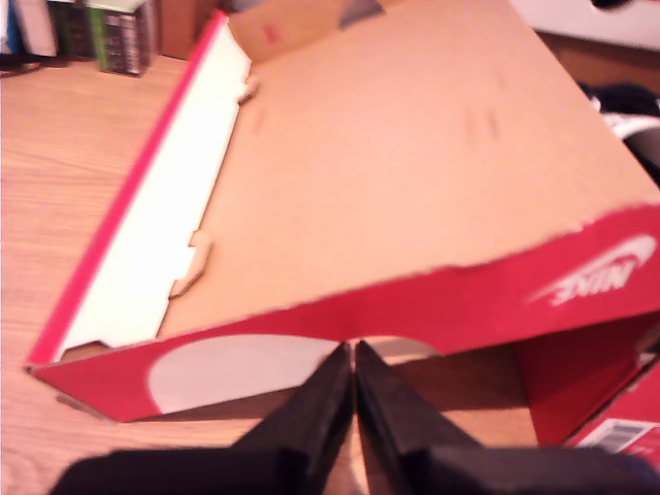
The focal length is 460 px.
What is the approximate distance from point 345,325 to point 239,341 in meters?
0.032

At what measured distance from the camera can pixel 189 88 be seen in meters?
0.273

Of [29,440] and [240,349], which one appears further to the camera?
[29,440]

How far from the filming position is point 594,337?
17.6 centimetres

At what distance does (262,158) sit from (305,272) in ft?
0.359

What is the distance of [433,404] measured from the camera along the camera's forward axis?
21.3cm

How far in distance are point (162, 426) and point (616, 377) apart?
0.558 ft

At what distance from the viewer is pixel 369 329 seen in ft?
0.425

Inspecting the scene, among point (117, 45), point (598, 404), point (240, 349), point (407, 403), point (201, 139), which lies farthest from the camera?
point (117, 45)

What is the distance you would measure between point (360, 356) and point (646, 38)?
16.09 inches

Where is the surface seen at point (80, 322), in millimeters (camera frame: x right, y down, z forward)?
(-92, 23, 166)

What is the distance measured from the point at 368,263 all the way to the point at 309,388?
0.264ft

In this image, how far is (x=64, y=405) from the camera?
18.6 cm

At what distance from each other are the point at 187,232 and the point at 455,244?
0.136 meters

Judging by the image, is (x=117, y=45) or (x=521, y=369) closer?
(x=521, y=369)

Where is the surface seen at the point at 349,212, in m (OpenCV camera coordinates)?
(0.003, -0.019, 0.202)

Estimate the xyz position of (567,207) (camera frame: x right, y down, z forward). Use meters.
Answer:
(0.077, -0.017, 0.159)

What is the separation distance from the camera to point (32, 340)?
0.202 meters

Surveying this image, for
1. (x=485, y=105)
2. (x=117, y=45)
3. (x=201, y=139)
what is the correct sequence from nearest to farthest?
(x=485, y=105) < (x=201, y=139) < (x=117, y=45)

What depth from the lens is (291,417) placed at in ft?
0.294

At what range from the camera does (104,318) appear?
175 millimetres

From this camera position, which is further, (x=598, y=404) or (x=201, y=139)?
(x=201, y=139)

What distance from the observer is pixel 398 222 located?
0.186 metres
